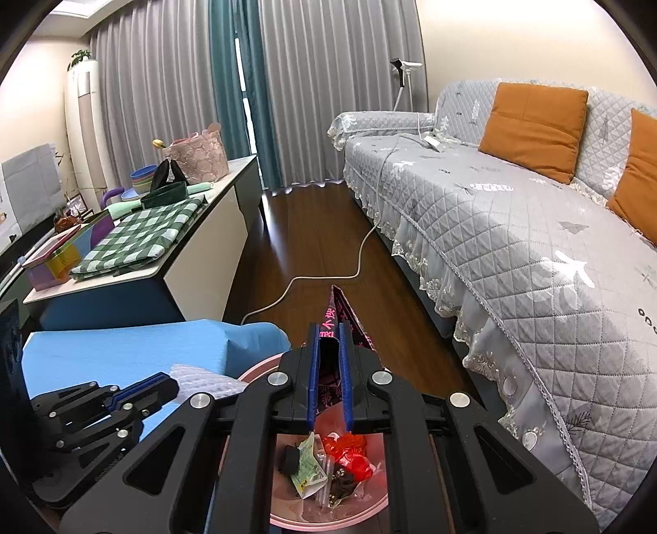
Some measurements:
Q: Say the depth of pixel (258,58). [feet]
A: 4.6 feet
Q: pixel (243,300) or pixel (276,165) nearer to camera
A: Pixel (243,300)
Q: Quick one: pixel (407,134) nearer the lens than pixel (321,103)?
A: Yes
Q: What depth would a depth sensor at the camera report for pixel (228,75) (feet)?
A: 4.7 feet
